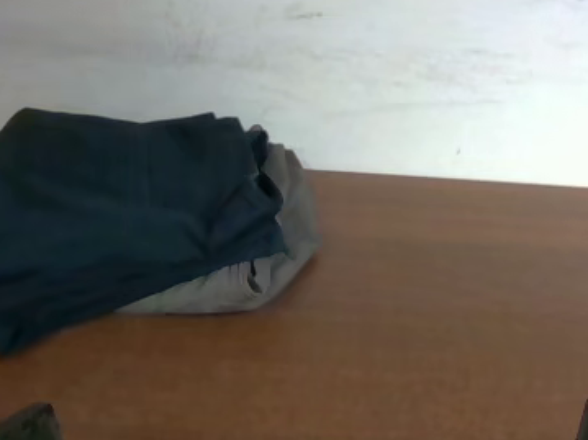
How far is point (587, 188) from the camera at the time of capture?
61.1 centimetres

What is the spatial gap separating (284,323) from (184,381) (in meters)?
0.085

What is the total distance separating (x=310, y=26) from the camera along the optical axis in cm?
56.0

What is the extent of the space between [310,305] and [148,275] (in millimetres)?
121

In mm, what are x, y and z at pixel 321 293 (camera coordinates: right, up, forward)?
(23, -59, 419)

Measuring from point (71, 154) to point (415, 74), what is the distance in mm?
353

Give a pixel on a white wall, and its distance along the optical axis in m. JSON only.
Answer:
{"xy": [452, 43], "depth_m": 0.554}

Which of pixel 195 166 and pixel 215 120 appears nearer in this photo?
pixel 195 166

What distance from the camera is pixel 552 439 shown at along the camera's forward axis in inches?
11.67

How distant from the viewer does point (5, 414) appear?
307mm

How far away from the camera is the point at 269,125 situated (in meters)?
0.615

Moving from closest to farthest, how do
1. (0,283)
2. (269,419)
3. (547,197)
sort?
(269,419) < (0,283) < (547,197)

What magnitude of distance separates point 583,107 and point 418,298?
32.9 cm

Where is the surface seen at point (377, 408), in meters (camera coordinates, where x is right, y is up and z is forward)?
(0.051, -0.114, 0.316)

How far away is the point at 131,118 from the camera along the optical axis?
2.060 ft

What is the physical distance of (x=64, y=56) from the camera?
601mm

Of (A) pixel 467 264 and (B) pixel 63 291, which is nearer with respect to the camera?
(B) pixel 63 291

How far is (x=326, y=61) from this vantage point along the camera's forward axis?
0.576m
